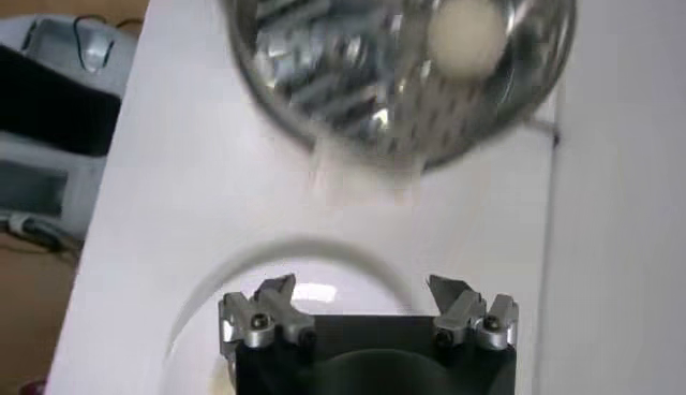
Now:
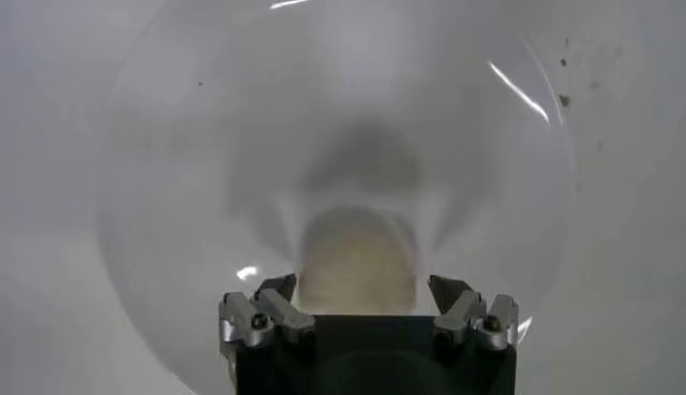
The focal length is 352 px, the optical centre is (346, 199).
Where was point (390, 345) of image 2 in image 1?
on the gripper
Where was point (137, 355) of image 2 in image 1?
out of view
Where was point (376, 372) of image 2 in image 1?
on the gripper
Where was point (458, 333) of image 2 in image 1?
on the gripper
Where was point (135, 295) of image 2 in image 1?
out of view
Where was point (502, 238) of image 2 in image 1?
out of view
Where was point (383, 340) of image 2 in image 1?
on the gripper
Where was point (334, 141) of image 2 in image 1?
hidden
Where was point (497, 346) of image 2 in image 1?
on the gripper
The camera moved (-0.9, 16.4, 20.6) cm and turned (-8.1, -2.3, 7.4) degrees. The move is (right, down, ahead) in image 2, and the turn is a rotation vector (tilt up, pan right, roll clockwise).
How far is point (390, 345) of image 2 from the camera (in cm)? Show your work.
Match in image 1: it moves with the camera, so can't triangulate
Depth ≈ 14.6 cm
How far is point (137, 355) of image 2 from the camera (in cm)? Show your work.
Match in image 1: out of view, so can't triangulate
Depth ≈ 23.9 cm
